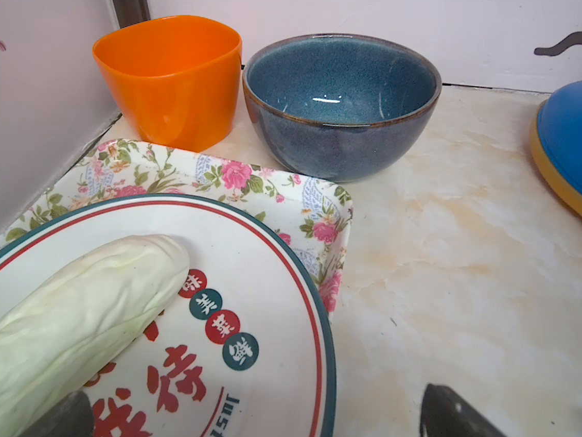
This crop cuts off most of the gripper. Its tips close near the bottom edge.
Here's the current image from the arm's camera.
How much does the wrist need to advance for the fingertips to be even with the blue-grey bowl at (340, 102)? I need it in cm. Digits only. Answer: 24.6
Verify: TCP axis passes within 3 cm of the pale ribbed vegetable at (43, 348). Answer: no
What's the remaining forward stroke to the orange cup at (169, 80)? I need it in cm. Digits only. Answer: 19.0
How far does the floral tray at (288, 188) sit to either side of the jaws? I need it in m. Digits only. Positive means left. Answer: -0.027
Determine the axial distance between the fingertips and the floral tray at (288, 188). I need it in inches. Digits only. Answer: 6.7
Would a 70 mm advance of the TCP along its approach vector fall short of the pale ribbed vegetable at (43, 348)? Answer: no
